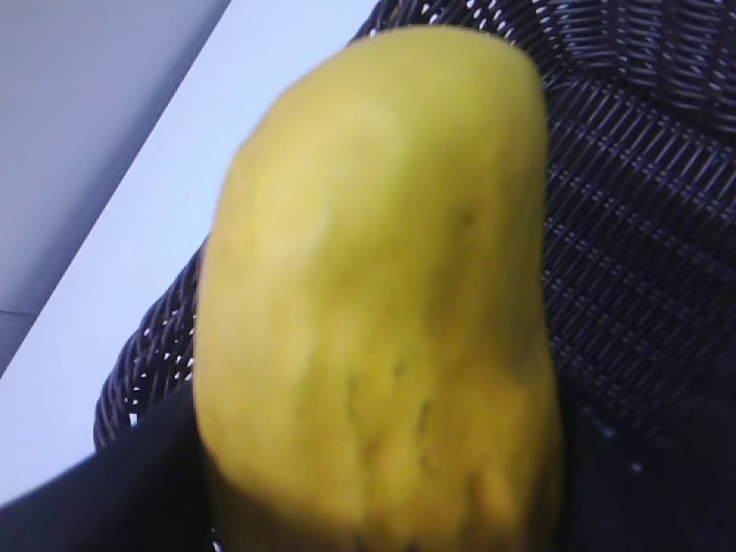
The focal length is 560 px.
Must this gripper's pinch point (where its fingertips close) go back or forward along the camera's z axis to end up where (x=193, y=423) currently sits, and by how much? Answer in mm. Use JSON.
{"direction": "back", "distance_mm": 25}

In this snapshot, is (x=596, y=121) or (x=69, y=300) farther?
(x=69, y=300)

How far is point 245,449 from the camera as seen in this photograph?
0.269 feet

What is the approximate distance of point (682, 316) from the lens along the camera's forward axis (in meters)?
0.231

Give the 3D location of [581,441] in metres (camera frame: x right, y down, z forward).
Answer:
(0.034, 0.029, 0.091)

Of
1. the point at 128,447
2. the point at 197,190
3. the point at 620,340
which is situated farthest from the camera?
the point at 197,190

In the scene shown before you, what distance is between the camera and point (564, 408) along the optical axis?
0.098 meters

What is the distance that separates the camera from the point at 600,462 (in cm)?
8.4

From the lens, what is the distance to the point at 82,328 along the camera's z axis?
0.391 meters

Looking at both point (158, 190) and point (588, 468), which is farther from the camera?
point (158, 190)

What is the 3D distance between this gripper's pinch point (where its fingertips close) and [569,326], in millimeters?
155

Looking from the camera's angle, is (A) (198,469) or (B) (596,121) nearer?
(A) (198,469)

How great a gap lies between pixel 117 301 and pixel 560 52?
12.05 inches

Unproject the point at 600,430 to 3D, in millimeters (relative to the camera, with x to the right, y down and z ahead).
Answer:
(36, 27, 90)

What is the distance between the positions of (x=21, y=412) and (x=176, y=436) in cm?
38.3

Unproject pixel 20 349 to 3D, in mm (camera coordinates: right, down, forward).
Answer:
(-256, 65, 416)

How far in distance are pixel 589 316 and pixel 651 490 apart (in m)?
0.182

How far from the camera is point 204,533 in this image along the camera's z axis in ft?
0.333

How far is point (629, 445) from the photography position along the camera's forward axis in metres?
0.086

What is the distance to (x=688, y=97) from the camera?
235 mm

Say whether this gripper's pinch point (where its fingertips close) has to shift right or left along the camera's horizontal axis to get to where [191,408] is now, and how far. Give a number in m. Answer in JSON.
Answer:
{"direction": "left", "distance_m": 0.033}

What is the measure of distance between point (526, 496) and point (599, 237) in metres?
0.191

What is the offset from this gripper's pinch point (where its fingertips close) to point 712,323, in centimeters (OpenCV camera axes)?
(13.3, -0.7, 10.6)

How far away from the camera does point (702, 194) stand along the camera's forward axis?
9.31 inches

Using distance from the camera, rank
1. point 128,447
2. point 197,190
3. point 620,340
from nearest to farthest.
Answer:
point 128,447 < point 620,340 < point 197,190

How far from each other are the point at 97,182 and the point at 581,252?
0.356m
